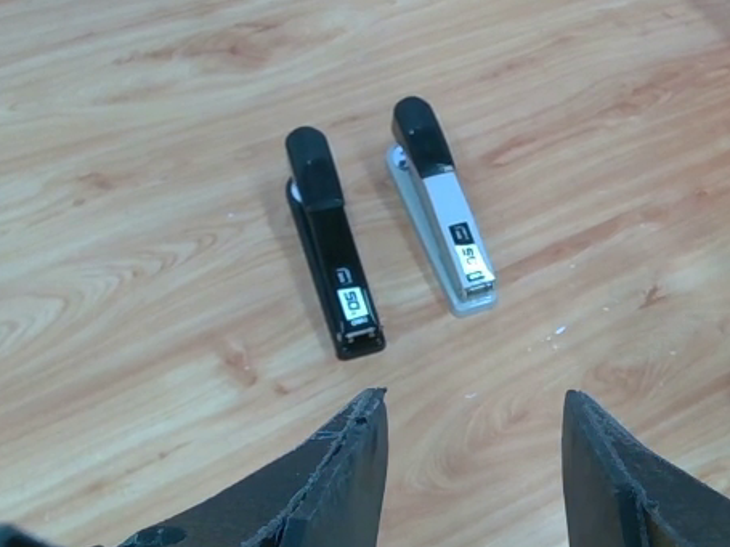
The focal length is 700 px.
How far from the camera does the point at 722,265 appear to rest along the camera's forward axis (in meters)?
0.480

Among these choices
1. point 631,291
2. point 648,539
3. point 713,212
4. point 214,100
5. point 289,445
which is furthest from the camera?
point 214,100

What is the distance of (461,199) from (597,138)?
0.541ft

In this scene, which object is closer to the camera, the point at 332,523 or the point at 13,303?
the point at 332,523

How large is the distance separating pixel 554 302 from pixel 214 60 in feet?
1.109

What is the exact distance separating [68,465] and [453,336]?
0.785 feet

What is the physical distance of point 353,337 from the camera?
0.429m

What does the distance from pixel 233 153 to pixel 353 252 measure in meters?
0.154

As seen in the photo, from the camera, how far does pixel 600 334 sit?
452mm

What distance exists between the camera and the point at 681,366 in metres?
0.437

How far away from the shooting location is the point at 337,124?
1.824ft

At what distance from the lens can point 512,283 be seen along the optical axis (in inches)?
18.76

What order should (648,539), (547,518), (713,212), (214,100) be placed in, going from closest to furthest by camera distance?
(648,539) < (547,518) < (713,212) < (214,100)

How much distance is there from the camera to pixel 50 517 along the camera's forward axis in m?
0.404

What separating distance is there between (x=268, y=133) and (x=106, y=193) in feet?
0.399

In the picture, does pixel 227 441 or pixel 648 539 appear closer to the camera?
pixel 648 539

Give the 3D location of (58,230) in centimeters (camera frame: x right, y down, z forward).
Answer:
(-20.2, -2.8, 50.7)

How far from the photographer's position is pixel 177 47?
0.602 metres

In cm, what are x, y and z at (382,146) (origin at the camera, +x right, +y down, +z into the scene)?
(1.6, -9.6, 54.4)

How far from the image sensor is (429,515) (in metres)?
0.394

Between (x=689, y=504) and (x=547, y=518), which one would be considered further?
(x=547, y=518)

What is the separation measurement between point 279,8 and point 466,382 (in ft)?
1.233

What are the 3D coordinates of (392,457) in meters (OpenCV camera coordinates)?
(0.017, 0.111, 0.413)
